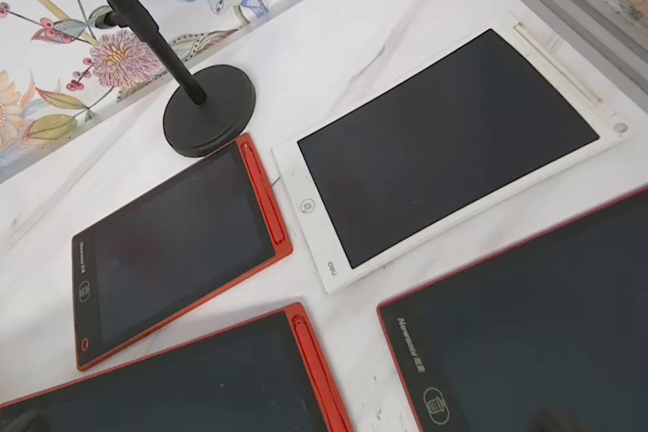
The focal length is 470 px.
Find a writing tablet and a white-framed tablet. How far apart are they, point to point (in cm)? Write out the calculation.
Writing tablet: at (165, 254), depth ≈ 45.8 cm
White-framed tablet: at (489, 118), depth ≈ 39.8 cm
Gap across the image ≈ 31.0 cm
Depth gap = 45.8 - 39.8 = 6.0 cm
Straight-line distance = √(gap across the image² + depth gap²) = √(31.0² + 6.0²) = 31.6 cm
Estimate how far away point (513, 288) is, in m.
0.326
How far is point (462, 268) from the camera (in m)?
0.345
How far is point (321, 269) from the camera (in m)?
0.387
